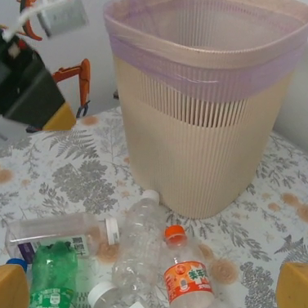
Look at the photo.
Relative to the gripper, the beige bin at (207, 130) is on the right.
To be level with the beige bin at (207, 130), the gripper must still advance 31.4 centimeters.
